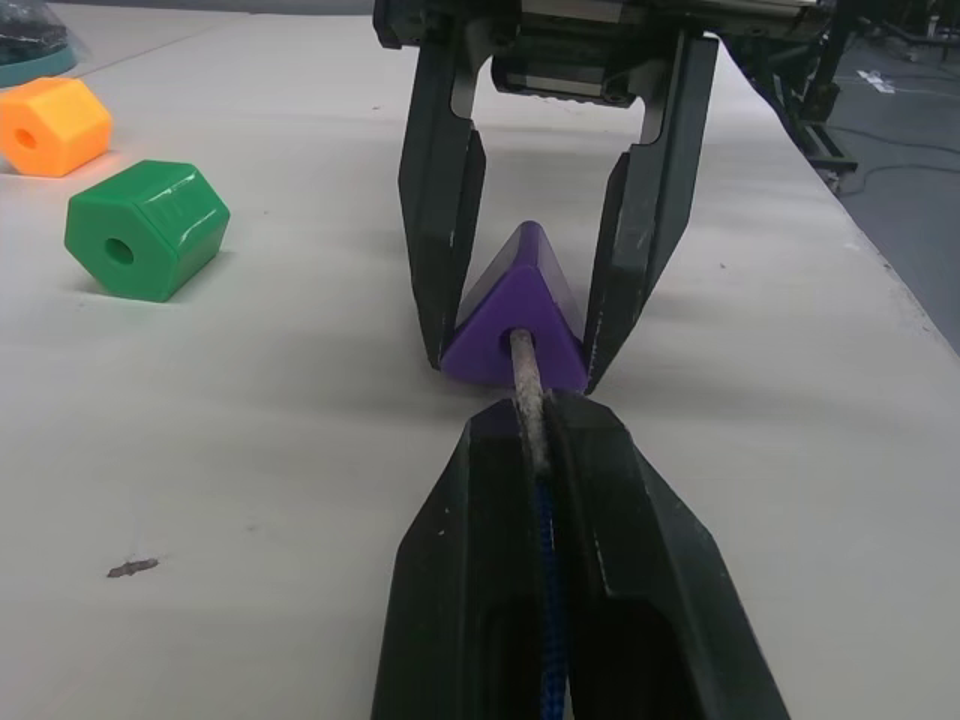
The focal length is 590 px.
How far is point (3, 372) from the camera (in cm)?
13.8
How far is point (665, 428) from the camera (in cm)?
12.5
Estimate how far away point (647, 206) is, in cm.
11.4
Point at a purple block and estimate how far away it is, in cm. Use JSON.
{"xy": [518, 306], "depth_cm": 11.6}
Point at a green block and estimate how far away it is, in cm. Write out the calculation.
Pixel: (144, 228)
Opposite edges: (92, 274), (200, 174)
Size in the image = sqrt((200 - 92)**2 + (274 - 174)**2) = 147 px
True size ~ 3.9 cm
Distance = focal length * true size / size in the image = 590 * 3.9 / 147 = 15.7 cm
